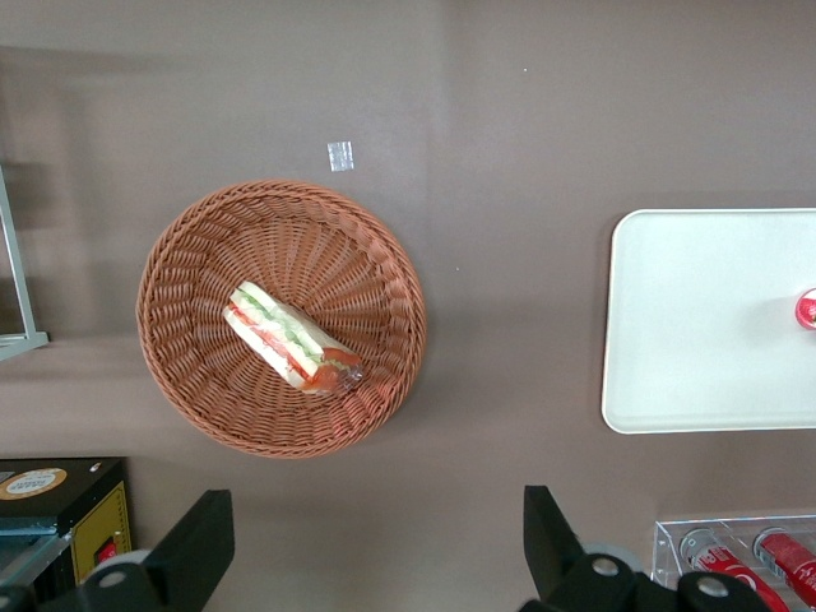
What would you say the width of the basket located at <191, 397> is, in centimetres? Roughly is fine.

30 centimetres

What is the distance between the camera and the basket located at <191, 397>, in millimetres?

533 millimetres

